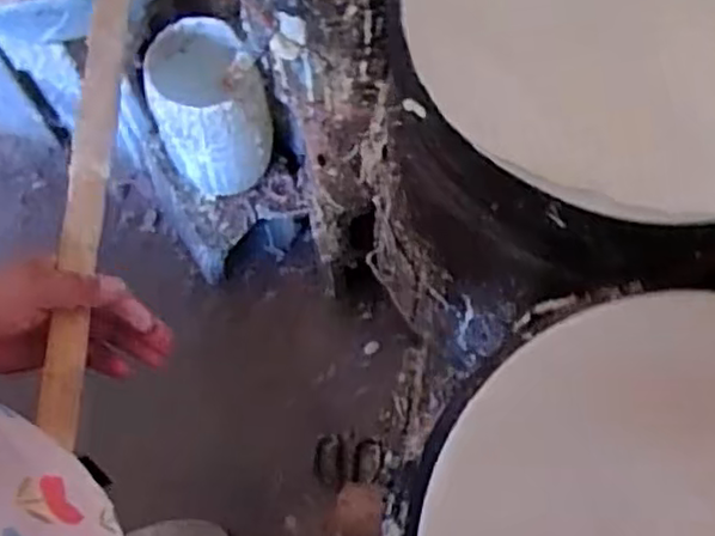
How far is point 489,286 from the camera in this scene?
2.498 ft

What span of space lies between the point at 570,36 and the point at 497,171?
26.9 cm

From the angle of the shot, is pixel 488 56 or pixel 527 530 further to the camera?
pixel 488 56

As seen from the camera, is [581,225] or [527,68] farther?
[527,68]

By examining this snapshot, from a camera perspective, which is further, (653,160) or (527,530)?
(653,160)

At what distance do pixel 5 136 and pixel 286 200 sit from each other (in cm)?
67.7

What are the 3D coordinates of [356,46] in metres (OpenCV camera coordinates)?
(-0.001, -0.281, 1.011)

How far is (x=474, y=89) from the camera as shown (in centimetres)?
82.8

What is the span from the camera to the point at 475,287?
30.76 inches

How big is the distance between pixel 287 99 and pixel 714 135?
0.619m

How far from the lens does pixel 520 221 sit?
2.058ft

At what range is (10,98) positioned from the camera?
4.920 feet

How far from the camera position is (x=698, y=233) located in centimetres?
58.0

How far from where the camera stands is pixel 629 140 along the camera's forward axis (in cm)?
83.0

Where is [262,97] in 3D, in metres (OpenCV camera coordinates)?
(-0.145, -0.261, 1.222)

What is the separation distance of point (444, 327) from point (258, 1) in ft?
1.622

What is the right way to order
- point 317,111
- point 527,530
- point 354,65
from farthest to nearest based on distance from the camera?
1. point 317,111
2. point 354,65
3. point 527,530

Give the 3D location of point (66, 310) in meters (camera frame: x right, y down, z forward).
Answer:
(-0.194, 0.028, 0.533)

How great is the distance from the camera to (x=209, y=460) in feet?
4.611

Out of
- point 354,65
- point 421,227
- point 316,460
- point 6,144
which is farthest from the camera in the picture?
point 6,144

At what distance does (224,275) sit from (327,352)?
9.87 inches

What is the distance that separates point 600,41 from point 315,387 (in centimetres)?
86.6

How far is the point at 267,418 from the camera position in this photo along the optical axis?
144.3 centimetres
